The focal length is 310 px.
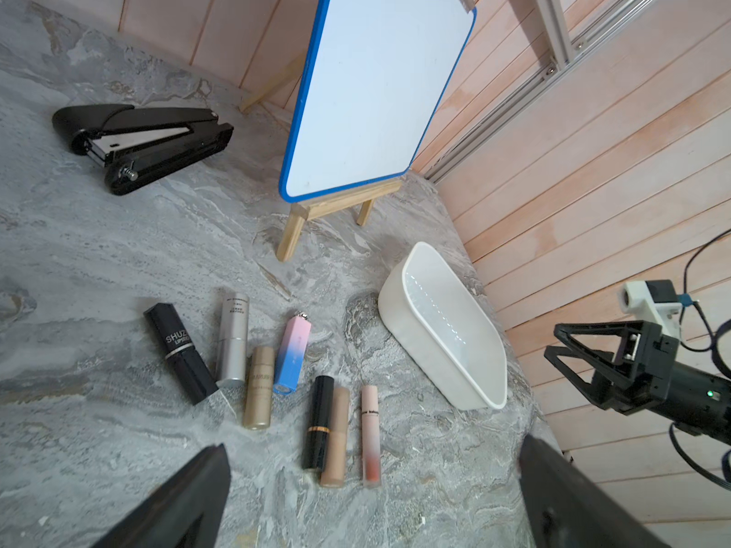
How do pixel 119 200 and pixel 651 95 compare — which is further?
pixel 651 95

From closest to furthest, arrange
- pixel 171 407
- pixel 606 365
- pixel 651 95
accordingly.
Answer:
pixel 171 407
pixel 606 365
pixel 651 95

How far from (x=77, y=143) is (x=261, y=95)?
0.21 metres

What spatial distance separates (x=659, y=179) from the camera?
1.910 ft

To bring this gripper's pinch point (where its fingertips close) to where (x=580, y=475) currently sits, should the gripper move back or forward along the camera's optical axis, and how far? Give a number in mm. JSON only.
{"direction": "back", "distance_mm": 20}

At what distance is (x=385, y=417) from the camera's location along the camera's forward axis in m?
0.36

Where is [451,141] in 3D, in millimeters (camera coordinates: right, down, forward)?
(223, -320, 795)

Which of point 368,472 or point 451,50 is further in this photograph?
point 451,50

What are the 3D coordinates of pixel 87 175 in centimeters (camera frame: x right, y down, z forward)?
(-22.8, -7.5, 25.9)

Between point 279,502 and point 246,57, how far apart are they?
50.8 centimetres

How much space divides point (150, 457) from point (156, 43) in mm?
438

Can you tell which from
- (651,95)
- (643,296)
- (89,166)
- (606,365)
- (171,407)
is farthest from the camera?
(651,95)

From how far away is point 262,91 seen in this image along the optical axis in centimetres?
39.6

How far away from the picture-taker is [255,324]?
300 millimetres

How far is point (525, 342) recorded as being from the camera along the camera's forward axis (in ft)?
2.39

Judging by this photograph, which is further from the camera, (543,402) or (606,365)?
(543,402)

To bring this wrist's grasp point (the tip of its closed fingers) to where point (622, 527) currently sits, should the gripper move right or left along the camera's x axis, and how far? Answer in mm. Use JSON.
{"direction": "right", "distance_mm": 48}

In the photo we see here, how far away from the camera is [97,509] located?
0.18m

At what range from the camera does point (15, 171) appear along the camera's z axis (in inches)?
8.97

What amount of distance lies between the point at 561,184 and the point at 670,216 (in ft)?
0.65

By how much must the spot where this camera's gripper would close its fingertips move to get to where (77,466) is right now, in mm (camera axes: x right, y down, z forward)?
(-171, 53, 87)

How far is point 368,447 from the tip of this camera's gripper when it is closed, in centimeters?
24.2

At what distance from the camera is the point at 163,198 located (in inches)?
11.59

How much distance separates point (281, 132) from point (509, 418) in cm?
59.9

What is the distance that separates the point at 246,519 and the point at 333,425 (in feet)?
0.30

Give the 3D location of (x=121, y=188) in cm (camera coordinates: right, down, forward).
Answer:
(-20.2, -6.6, 26.2)

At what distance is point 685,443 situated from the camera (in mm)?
549
